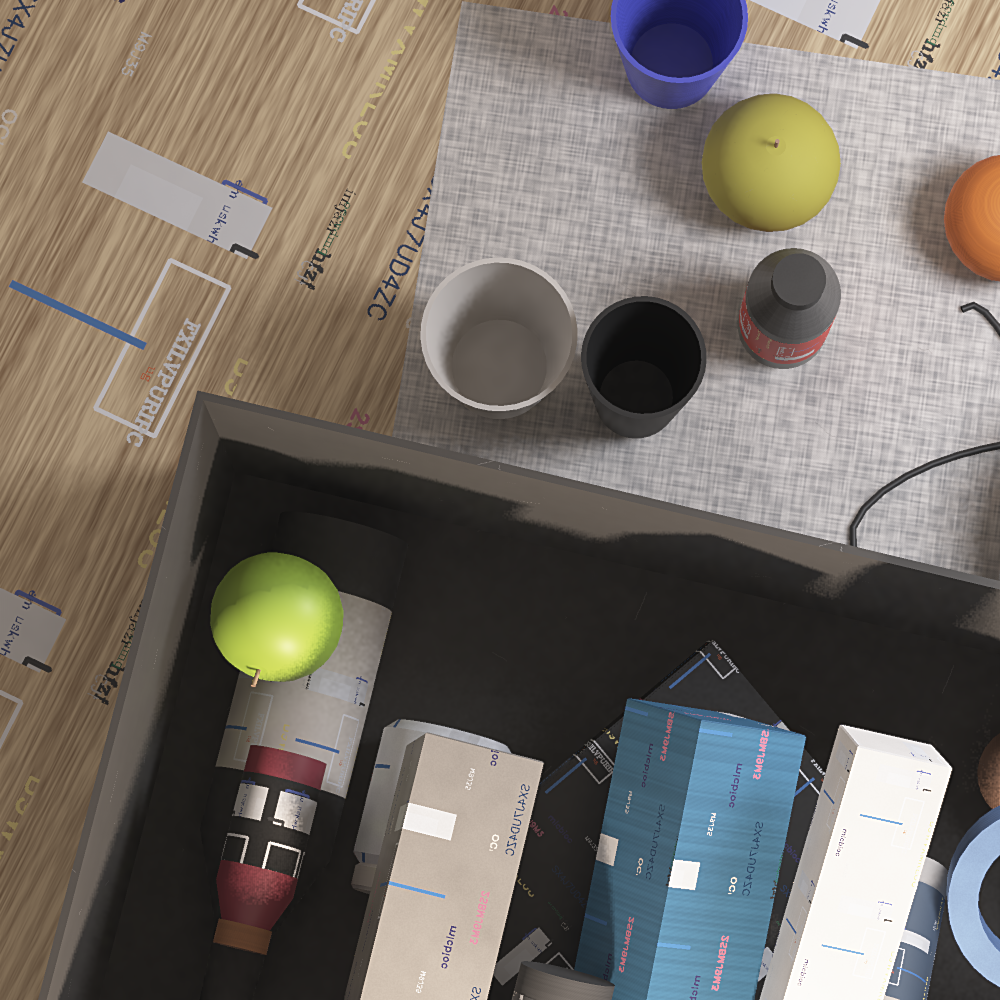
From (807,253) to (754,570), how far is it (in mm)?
186

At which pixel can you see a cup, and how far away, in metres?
(677, 45), 2.052 metres

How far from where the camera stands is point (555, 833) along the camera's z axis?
1.875 metres

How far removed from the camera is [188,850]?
1973 millimetres

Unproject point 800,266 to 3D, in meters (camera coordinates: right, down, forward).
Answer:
(0.168, -0.131, 1.913)

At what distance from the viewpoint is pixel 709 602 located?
1997 millimetres

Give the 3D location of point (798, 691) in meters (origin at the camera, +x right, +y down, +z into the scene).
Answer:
(0.174, 0.112, 1.988)

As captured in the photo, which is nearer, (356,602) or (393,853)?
(393,853)

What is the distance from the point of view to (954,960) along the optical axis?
1962 mm

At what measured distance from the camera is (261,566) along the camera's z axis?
1.863 m

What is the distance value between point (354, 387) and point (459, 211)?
124 mm

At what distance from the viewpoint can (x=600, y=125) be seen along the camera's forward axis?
204.8 centimetres

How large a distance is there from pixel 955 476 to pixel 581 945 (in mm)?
383

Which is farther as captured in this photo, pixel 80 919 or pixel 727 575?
pixel 727 575

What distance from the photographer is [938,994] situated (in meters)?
1.959

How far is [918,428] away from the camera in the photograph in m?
2.017

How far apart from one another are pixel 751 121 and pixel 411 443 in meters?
0.326
